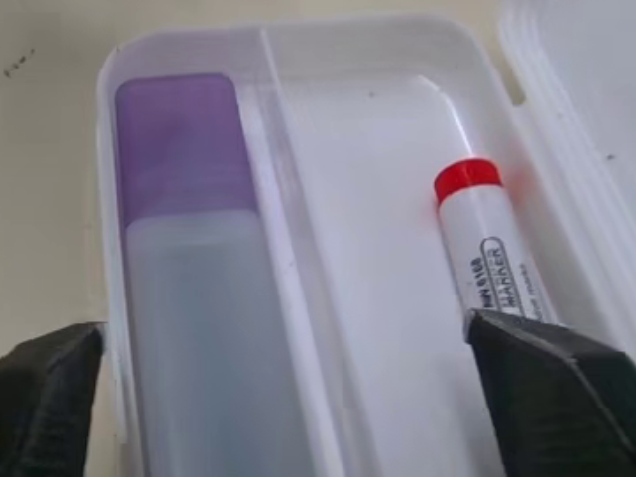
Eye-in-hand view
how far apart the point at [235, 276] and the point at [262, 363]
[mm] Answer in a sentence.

The real-world distance between the point at [235, 276] and the point at [262, 363] is approximately 18 mm.

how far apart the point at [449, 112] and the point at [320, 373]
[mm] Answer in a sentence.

The real-world distance between the point at [449, 112] and the point at [320, 373] is approximately 73 mm.

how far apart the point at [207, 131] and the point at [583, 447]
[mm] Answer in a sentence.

The real-world distance between the point at [207, 131] and the point at [583, 447] is approximately 97 mm.

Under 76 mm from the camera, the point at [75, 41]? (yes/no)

no

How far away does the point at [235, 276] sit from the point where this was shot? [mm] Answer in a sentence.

The point at [235, 276] is at a depth of 131 mm.

